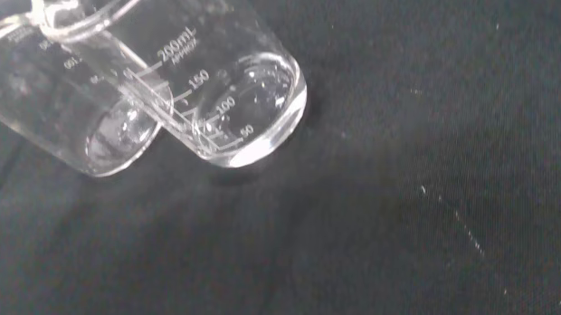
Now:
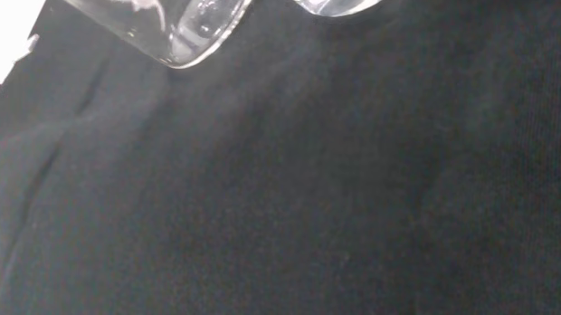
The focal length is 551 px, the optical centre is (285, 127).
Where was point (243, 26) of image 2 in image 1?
[151, 153]
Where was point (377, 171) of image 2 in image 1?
[241, 288]
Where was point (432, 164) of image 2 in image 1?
[273, 288]
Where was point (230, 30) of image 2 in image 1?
[140, 153]
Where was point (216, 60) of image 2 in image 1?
[128, 176]
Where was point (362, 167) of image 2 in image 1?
[231, 284]
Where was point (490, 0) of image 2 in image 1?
[314, 184]
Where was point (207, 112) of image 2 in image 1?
[119, 220]
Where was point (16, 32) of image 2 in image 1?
out of view
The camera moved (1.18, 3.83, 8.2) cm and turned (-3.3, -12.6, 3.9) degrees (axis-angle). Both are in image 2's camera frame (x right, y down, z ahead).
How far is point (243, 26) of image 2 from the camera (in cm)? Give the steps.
Same point in image 1: (151, 153)
Lens distortion: small
Without the rotation = (151, 153) rotated by (3.3, 12.6, -3.9) degrees = (276, 126)
Shift in y = 126 - 26 = 100 px
Pixels from centre = 126 - 127 = -1 px
Depth = (focal length * move down - pixels from centre * move ahead) / shift = (551 * 3.83 - (-1) * 8.2) / 100 = (2110.33 - (-8.2)) / 100 = 2118.53 / 100 = 21.2 cm
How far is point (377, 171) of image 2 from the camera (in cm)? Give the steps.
Same point in image 1: (241, 288)
Lens distortion: small
Without the rotation = (241, 288) rotated by (3.3, 12.6, -3.9) degrees = (372, 254)
Shift in y = 254 - 171 = 83 px
Pixels from centre = 254 - 127 = 127 px
Depth = (focal length * move down - pixels from centre * move ahead) / shift = (551 * 3.83 - 127 * 8.2) / 83 = (2110.33 - 1041.4) / 83 = 1068.93 / 83 = 12.9 cm
